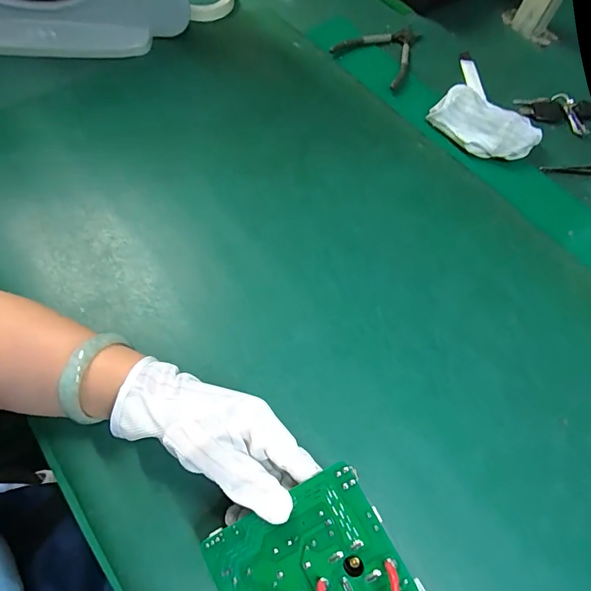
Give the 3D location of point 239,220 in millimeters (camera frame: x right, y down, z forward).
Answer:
(-63, -84, 453)

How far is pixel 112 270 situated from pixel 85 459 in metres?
0.173

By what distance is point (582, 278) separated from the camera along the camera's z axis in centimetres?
43.2

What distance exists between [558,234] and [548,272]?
0.060 meters

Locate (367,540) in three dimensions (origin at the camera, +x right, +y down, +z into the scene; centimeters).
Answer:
(4.3, 14.5, 23.8)

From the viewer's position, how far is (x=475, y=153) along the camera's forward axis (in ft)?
1.620

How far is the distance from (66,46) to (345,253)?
439mm

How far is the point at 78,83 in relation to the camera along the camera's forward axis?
1.691 ft

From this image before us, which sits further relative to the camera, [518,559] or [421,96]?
[421,96]

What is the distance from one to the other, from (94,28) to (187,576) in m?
0.611

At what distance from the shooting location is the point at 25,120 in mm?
460

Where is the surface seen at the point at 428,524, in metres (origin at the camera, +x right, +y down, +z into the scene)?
(0.108, 0.187, 0.327)

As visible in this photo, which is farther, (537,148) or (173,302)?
(537,148)

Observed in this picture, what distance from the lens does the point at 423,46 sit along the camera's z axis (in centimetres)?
59.3

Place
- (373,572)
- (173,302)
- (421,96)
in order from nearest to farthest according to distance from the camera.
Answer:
1. (373,572)
2. (173,302)
3. (421,96)

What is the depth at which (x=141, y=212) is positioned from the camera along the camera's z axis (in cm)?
44.8

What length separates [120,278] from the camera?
389 millimetres

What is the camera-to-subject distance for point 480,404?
37.7 cm

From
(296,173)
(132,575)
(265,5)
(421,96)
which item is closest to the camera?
(132,575)

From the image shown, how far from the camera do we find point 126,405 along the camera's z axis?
0.277 meters

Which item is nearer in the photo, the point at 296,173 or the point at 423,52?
the point at 296,173

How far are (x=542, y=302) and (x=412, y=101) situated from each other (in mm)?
309

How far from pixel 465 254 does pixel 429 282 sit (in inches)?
2.20
